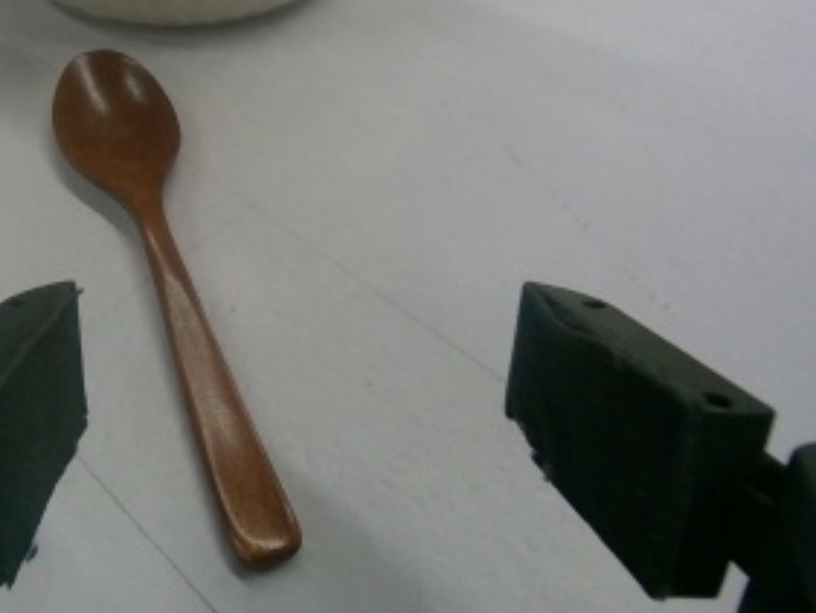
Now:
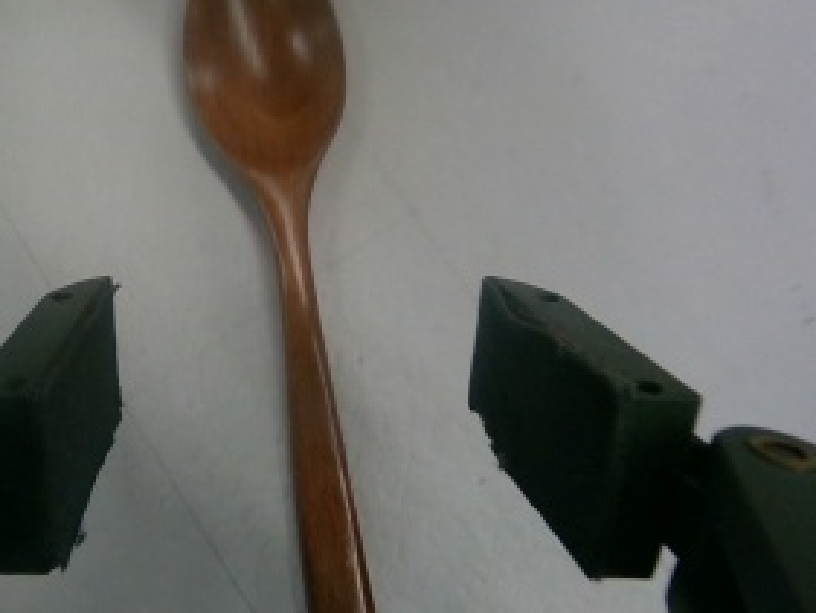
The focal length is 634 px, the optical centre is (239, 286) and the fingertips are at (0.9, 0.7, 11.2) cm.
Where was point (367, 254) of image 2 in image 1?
[222, 237]
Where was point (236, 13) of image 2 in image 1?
[87, 83]
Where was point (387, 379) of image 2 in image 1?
[261, 320]
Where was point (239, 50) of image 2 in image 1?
[93, 106]
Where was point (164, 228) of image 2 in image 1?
[47, 248]
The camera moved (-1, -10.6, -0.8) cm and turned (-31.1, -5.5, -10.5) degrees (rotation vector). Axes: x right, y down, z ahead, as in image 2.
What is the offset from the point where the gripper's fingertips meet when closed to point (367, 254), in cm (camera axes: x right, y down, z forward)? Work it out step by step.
Match in image 1: (222, 237)
Lens distortion: small
Corrected for the turn = (222, 237) rotated by (31.1, 5.5, 10.5) degrees = (336, -162)
Disparity in y = -162 - 254 = -416 px
Pixels from centre = -162 - 286 = -448 px
Depth = (focal length * move down - pixels from centre * move ahead) / disparity = (634 * (-10.6) - (-448) * (-0.8)) / (-416) = (-6720.4 - 358.4) / (-416) = -7078.8 / (-416) = 17.0 cm
Right of the camera = (x - centre x) * depth / focal length = (367 - 239) * 17.0 / 634 = 3.4 cm
Down from the camera = (y - centre y) * depth / focal length = (254 - 286) * 17.0 / 634 = -0.9 cm
From the fingertips = (right, down, depth) - fingertips = (3.4, -0.9, 17.0) - (0.9, 0.7, 11.2) = (2.5, -1.6, 5.8) cm
Between the fingers? no
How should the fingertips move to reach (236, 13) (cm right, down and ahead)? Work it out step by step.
Match in image 1: (87, 83)
Lens distortion: small
Corrected for the turn = (87, 83) rotated by (31.1, 5.5, 10.5) degrees = (195, -462)
Disparity in y = -462 - 13 = -475 px
Pixels from centre = -462 - 286 = -748 px
Depth = (focal length * move down - pixels from centre * move ahead) / disparity = (634 * (-10.6) - (-748) * (-0.8)) / (-475) = (-6720.4 - 598.4) / (-475) = -7318.8 / (-475) = 15.4 cm
Right of the camera = (x - centre x) * depth / focal length = (236 - 239) * 15.4 / 634 = -0.1 cm
Down from the camera = (y - centre y) * depth / focal length = (13 - 286) * 15.4 / 634 = -6.6 cm
From the fingertips = (right, down, depth) - fingertips = (-0.1, -6.6, 15.4) - (0.9, 0.7, 11.2) = (-1.0, -7.3, 4.2) cm
Between the fingers? no
